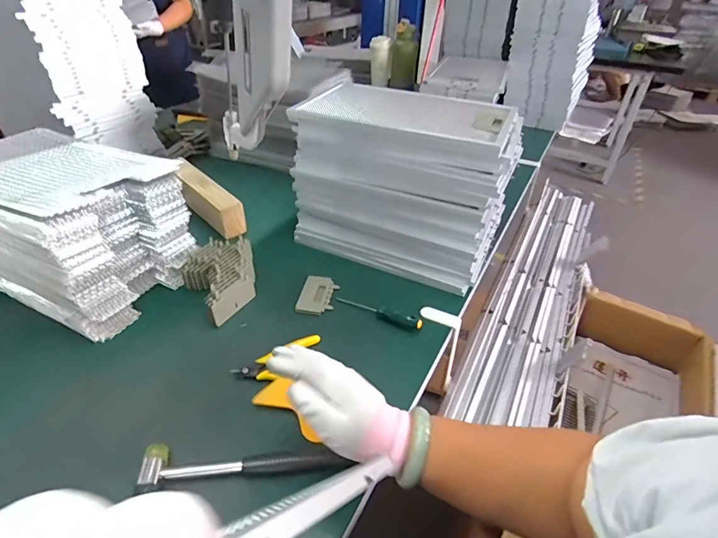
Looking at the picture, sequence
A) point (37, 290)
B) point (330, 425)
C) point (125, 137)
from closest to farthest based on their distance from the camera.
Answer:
1. point (330, 425)
2. point (37, 290)
3. point (125, 137)

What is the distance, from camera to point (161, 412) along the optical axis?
526mm

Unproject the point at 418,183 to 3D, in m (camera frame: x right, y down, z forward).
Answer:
(0.090, -0.130, 0.638)

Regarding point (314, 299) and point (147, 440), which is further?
point (314, 299)

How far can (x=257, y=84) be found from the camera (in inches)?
13.81

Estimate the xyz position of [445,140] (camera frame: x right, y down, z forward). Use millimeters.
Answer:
(120, -180, 582)

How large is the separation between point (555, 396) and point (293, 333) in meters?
0.49

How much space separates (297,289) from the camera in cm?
69.3

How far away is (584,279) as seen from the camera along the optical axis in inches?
40.91

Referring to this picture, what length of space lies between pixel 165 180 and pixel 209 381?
302mm

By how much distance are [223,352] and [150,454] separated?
17.0cm

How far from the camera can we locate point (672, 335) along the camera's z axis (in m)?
0.92

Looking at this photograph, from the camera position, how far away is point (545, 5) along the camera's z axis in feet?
3.88

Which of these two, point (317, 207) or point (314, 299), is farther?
point (317, 207)

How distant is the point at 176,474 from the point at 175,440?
8.1 centimetres

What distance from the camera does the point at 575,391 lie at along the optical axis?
91.2cm

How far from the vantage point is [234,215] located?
0.80 meters

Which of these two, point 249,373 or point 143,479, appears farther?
point 249,373

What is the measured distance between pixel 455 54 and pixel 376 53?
32.2 cm

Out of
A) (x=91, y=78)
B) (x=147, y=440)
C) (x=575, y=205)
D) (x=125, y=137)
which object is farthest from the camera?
(x=575, y=205)

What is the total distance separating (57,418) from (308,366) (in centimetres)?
33.9

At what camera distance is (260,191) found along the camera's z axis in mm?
1104

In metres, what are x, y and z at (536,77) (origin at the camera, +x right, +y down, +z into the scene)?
(0.540, -0.583, 1.268)
